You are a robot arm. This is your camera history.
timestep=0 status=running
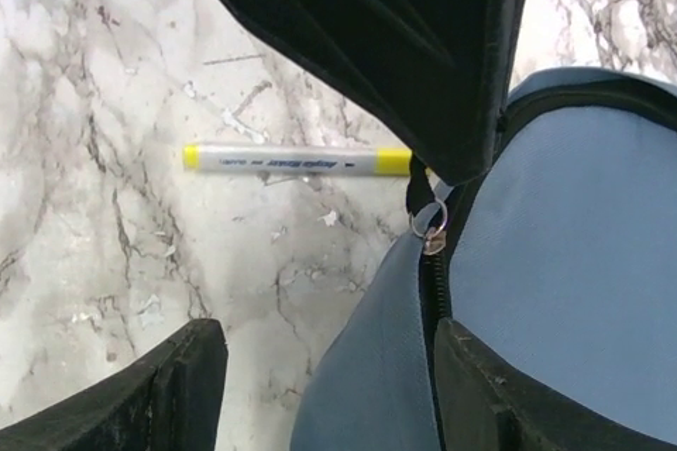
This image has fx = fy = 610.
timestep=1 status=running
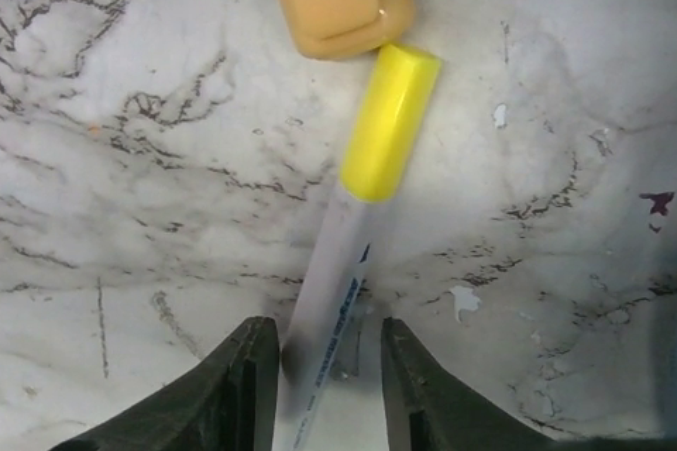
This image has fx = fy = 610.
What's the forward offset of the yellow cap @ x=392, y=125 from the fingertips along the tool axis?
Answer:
roughly 1.6 cm
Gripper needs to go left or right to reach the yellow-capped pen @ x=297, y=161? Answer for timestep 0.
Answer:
left
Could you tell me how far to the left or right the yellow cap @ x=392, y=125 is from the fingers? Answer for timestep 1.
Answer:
right 1.4 cm
